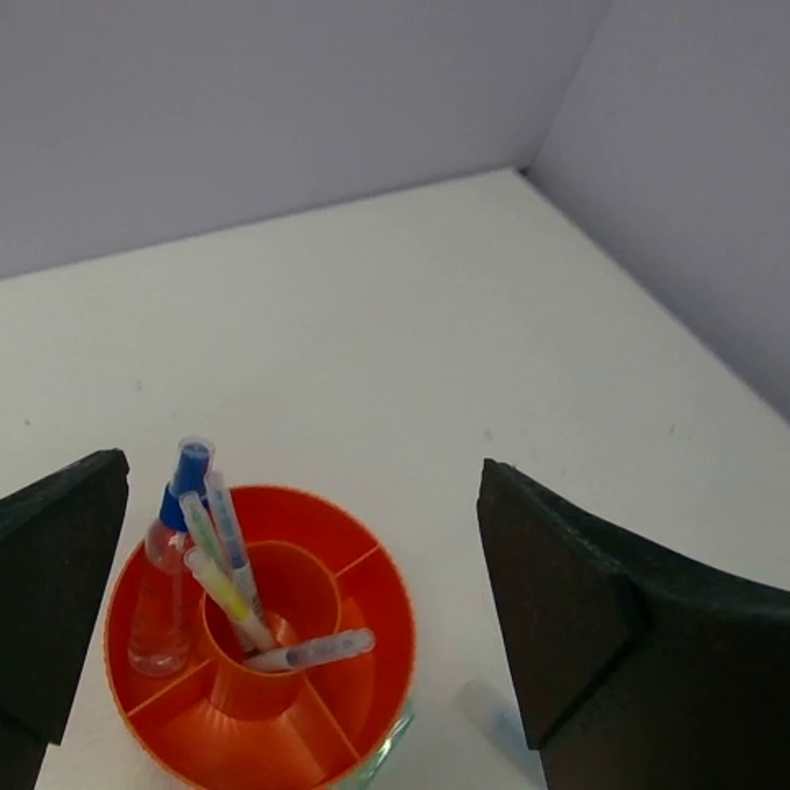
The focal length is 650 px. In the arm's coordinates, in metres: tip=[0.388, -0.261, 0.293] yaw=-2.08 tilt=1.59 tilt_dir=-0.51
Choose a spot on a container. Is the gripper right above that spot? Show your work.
Container: at (178, 724)
Where the gripper would land: (218, 732)
Gap right in the image ≈ -0.021 m
Gap up in the image ≈ 0.001 m
Image right, in the arm's axes = (cos(yaw), sin(yaw)) = (cos(-2.08), sin(-2.08)) = (-0.487, -0.873)
Image up, in the arm's axes = (-sin(yaw), cos(yaw)) = (0.873, -0.487)
Move = gap right * image right + gap up * image up = -0.021 * (-0.487, -0.873) + 0.001 * (0.873, -0.487) = (0.011, 0.018) m
Target = tip + move = (0.388, -0.261) + (0.011, 0.018) = (0.399, -0.243) m
Length of the move = sqrt(0.011^2 + 0.018^2) = 0.021 m
Lined up (within 0.02 m)? 0.021 >= 0.02, so no
